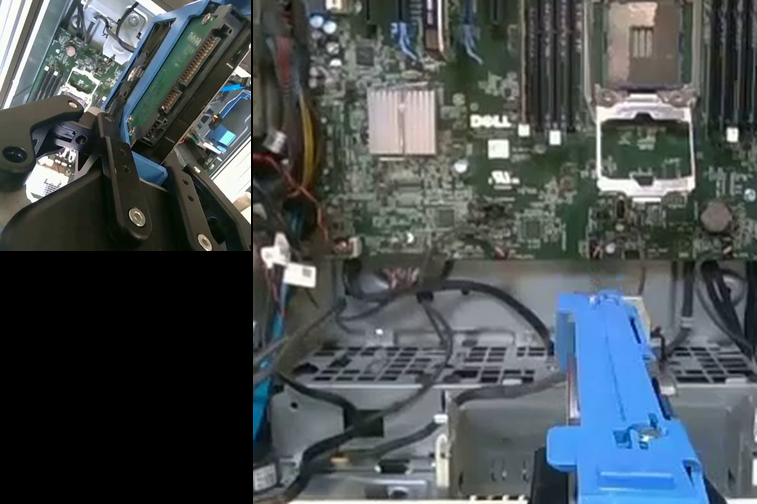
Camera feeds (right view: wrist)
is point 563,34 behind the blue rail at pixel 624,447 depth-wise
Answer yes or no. Yes.
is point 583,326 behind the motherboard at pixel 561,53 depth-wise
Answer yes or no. No.
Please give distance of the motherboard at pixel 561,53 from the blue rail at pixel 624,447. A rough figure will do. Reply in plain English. Estimated: 379 mm.
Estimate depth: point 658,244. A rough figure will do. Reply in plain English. It's about 487 mm away.
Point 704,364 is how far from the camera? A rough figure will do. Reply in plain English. Somewhere near 457 mm.
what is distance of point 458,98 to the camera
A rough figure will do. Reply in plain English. About 479 mm.
